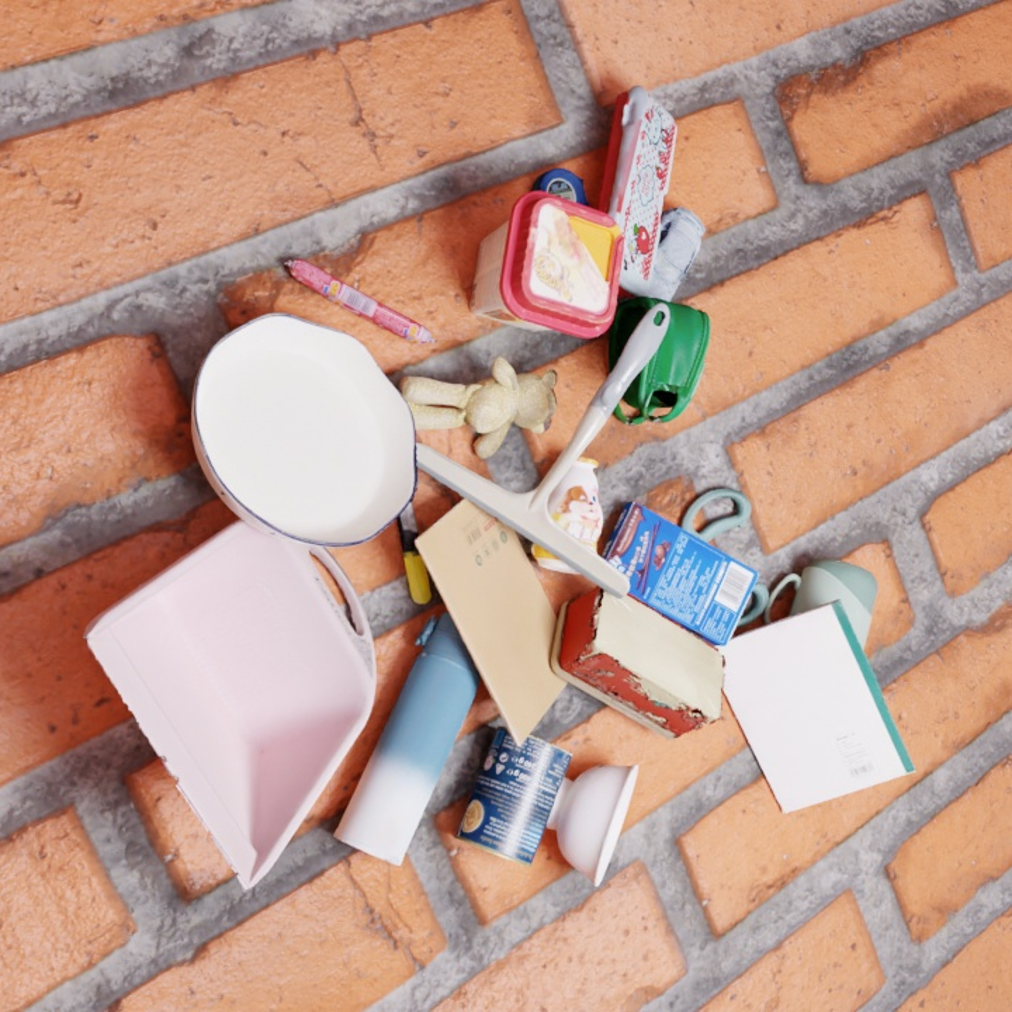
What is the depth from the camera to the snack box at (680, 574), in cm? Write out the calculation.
Edges: (611, 534), (743, 611)
Actual size across the view ≈ 15.2 cm
Apparent size = sqrt((743 - 611)^2 + (611 - 534)^2) = 153 px
Focal length ≈ 1290 px
Distance = focal length * actual size / apparent size = 1290 * 15.2 / 153 = 128.2 cm
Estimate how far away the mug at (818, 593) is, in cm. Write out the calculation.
Edges: (770, 592), (870, 629)
Actual size across the view ≈ 11.4 cm
Apparent size = sqrt((870 - 770)^2 + (629 - 592)^2) = 107 px
Distance = focal length * actual size / apparent size = 1290 * 11.4 / 107 = 137.4 cm
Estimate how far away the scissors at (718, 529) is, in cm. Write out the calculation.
Edges: (703, 491), (765, 610)
Actual size across the view ≈ 13.8 cm
Apparent size = sqrt((765 - 703)^2 + (610 - 491)^2) = 134 px
Distance = focal length * actual size / apparent size = 1290 * 13.8 / 134 = 132.9 cm
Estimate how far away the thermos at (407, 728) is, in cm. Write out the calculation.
Edges: (454, 622), (357, 849)
Actual size across the view ≈ 21.9 cm
Apparent size = sqrt((454 - 357)^2 + (849 - 622)^2) = 247 px
Distance = focal length * actual size / apparent size = 1290 * 21.9 / 247 = 114.4 cm
